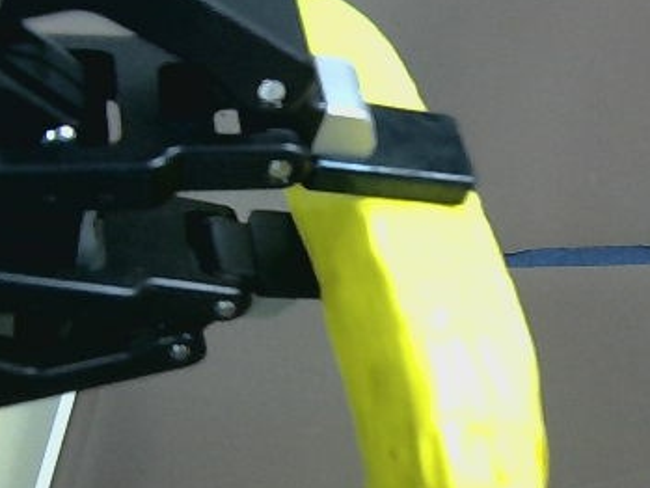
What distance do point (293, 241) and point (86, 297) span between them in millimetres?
47

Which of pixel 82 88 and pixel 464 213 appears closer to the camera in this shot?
pixel 82 88

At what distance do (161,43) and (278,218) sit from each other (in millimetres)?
63

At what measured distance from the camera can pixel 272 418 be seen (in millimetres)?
489

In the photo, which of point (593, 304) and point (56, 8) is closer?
point (56, 8)

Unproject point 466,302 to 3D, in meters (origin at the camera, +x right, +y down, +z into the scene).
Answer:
(0.029, 0.012, 0.176)

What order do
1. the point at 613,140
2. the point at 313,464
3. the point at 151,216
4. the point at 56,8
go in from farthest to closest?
the point at 313,464
the point at 613,140
the point at 151,216
the point at 56,8

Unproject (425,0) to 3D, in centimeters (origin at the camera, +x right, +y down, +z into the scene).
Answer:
(6.2, -15.0, 53.6)

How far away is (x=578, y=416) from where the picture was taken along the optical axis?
1.266 feet

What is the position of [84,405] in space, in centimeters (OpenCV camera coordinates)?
(-15.6, 10.6, 58.2)

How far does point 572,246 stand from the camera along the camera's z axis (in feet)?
1.373

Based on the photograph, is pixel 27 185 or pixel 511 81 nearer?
pixel 27 185

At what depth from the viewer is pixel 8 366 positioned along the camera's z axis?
18.5cm

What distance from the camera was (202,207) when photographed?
0.197 metres

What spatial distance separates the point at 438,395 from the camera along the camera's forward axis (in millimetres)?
160

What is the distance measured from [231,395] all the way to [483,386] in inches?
14.30

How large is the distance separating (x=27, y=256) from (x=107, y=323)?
0.022 m

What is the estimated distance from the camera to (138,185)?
15.8 centimetres

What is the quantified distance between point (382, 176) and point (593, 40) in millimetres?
325

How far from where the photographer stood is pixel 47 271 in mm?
169

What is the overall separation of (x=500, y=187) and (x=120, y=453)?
287mm

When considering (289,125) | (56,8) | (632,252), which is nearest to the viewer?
(56,8)

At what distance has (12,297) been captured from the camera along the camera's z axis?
0.556 ft
